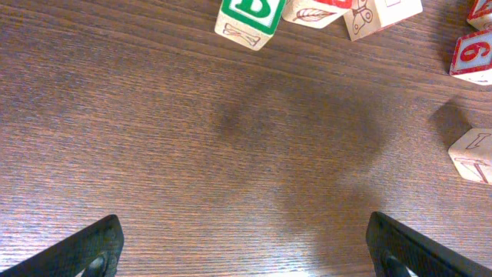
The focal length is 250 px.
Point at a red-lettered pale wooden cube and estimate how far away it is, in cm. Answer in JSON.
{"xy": [470, 69], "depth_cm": 17.3}
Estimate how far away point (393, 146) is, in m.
0.184
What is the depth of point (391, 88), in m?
0.180
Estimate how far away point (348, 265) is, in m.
0.184
